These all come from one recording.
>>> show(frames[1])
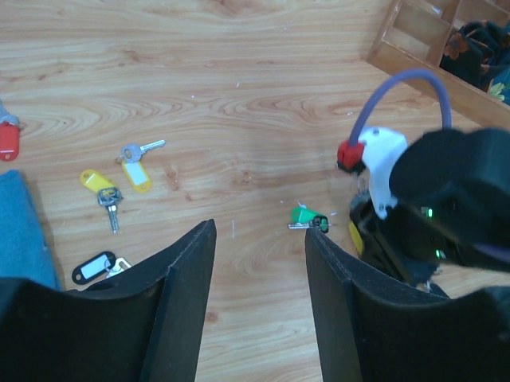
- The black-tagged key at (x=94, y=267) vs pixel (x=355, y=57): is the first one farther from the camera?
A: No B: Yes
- A
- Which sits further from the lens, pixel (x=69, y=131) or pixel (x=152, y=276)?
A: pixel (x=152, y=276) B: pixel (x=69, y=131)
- B
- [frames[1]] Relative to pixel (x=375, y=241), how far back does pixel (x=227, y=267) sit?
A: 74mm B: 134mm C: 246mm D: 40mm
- A
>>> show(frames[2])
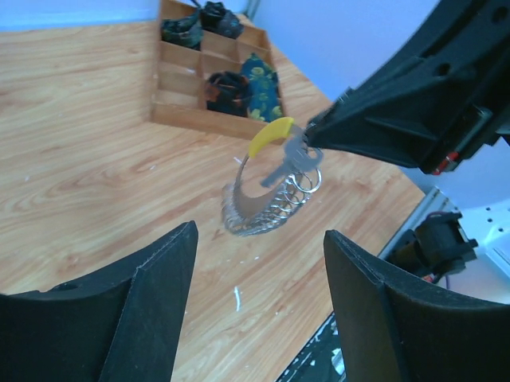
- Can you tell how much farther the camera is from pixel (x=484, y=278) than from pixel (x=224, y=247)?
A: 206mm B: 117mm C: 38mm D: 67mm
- A
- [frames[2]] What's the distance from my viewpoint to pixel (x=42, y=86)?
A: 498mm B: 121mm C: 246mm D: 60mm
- A
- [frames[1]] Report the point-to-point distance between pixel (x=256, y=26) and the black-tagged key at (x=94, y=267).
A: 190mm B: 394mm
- B
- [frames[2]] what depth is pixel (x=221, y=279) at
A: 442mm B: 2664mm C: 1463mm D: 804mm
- A
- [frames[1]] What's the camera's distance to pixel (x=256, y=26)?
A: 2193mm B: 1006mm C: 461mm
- C
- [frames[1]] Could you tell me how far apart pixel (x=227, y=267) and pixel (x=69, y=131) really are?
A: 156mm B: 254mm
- B
